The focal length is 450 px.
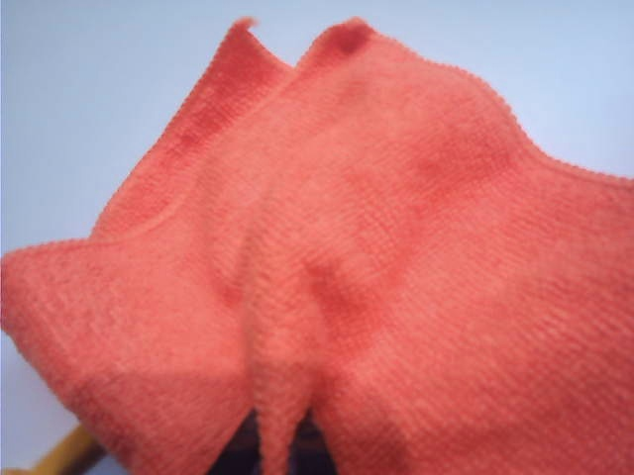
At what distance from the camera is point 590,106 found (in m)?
0.151

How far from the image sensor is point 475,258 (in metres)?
0.141

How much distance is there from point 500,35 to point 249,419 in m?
0.162

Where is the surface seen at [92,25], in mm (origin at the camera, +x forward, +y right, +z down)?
(214, -110, -101)

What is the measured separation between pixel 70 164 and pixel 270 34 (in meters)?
0.096

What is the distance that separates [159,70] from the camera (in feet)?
0.628

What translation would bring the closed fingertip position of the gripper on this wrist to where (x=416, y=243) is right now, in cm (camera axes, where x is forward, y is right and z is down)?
(4.8, 3.8, -3.6)

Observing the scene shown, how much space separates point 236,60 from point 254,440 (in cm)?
15.3

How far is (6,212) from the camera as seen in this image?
165mm

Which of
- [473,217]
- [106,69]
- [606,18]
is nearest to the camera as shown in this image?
[473,217]

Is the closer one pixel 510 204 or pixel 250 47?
pixel 510 204

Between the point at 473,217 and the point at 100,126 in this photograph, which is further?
the point at 100,126

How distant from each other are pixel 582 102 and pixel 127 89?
0.573 ft

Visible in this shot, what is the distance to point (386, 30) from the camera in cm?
18.1

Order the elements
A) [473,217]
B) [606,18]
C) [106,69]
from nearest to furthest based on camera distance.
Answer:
[473,217] → [606,18] → [106,69]

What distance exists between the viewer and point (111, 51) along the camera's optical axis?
7.97 inches

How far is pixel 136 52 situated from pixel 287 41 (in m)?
0.069

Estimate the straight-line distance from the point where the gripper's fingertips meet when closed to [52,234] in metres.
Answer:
0.115

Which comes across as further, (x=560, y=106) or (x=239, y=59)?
(x=239, y=59)

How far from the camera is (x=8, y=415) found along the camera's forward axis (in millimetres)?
129

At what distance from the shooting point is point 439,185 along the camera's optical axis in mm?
149

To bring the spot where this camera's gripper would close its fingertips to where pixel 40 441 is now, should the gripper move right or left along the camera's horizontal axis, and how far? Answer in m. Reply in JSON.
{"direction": "left", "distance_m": 0.070}

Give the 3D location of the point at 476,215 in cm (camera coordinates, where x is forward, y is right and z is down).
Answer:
(14.7, 5.0, -0.8)

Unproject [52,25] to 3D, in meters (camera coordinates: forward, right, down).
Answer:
(0.218, -0.132, -0.104)

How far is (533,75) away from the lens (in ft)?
0.526

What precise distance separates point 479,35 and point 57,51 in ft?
0.610
